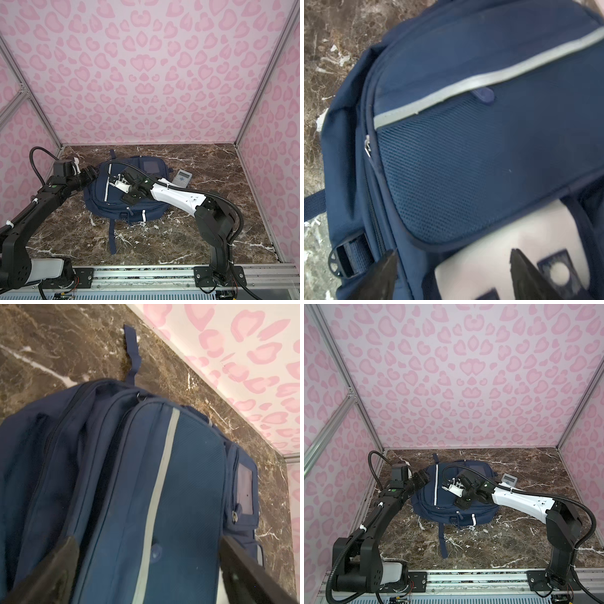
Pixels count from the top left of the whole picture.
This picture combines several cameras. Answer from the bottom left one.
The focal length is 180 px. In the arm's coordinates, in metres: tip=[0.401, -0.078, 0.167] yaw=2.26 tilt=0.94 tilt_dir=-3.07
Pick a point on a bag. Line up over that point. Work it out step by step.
Bag: at (188, 477)
Going straight down, the gripper lands at: (96, 529)
Error right in the image ~ 0.104 m
Error up in the image ~ 0.041 m
Image right, in the arm's axes = (cos(yaw), sin(yaw)) = (cos(2.26), sin(2.26)) = (-0.636, 0.772)
Image up, in the arm's axes = (-sin(yaw), cos(yaw)) = (-0.772, -0.636)
Move = error right * image right + error up * image up = 0.104 * (-0.636, 0.772) + 0.041 * (-0.772, -0.636) = (-0.098, 0.054) m
Target = tip + move = (0.401, -0.078) + (-0.098, 0.054) = (0.303, -0.024) m
Distance to move = sqrt((-0.098)**2 + 0.054**2) = 0.112 m
Already lined up (within 0.02 m)? 0.112 >= 0.02, so no
